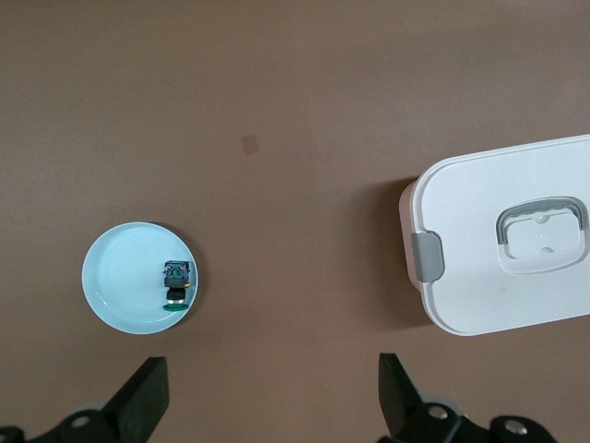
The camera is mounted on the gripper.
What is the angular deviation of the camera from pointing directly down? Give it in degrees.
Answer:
4°
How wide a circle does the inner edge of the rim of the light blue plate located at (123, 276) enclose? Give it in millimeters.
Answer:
166 mm
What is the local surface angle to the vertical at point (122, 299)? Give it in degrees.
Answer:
87°
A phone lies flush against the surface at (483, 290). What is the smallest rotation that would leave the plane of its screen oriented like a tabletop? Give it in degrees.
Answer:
2°
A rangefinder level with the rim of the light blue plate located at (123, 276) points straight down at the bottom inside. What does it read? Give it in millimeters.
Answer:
16 mm
